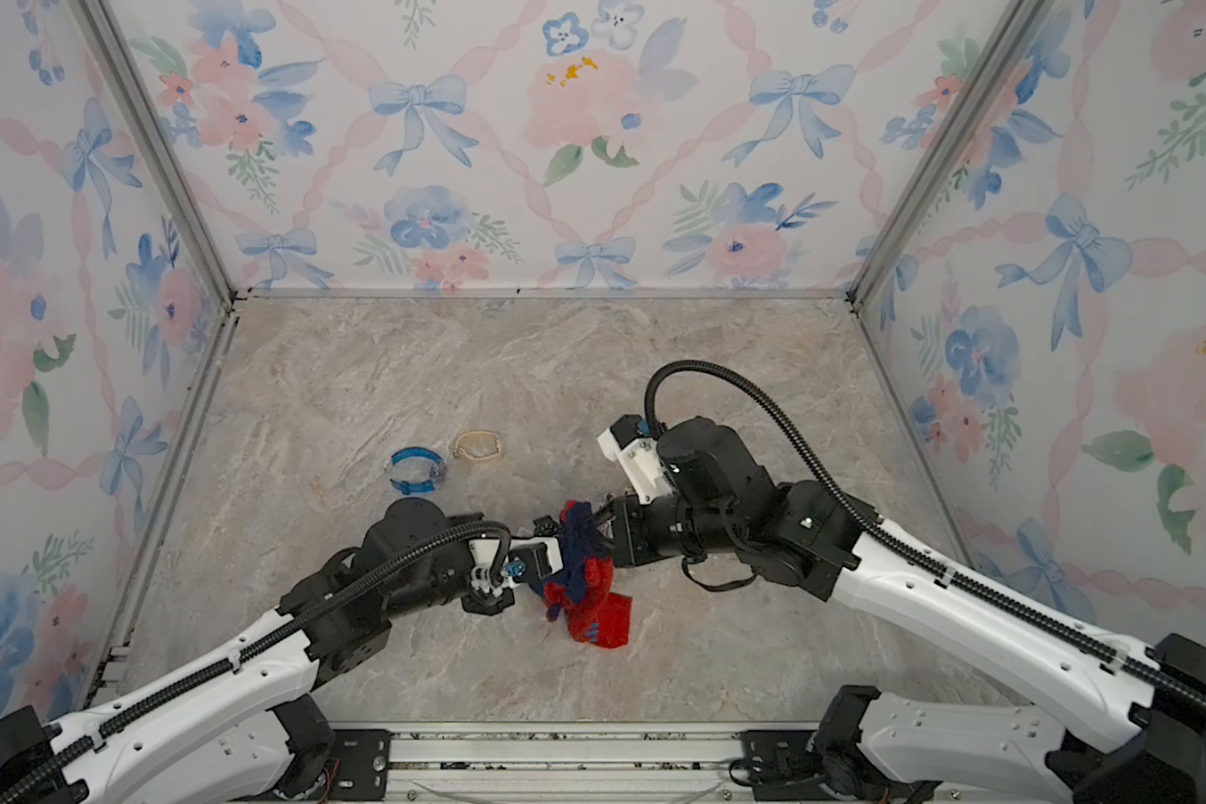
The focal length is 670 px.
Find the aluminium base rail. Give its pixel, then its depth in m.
(450, 770), 0.767 m
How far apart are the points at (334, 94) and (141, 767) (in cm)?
84.8
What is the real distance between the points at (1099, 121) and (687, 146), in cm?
49.6
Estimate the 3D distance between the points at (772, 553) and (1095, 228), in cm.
62.1
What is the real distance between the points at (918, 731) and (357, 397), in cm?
83.3
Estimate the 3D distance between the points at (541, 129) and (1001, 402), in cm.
76.4
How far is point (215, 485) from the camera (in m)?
0.991
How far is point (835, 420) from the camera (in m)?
1.068
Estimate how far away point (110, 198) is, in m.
0.928
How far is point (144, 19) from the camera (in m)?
0.886
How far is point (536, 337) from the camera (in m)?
1.176
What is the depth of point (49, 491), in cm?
78.7
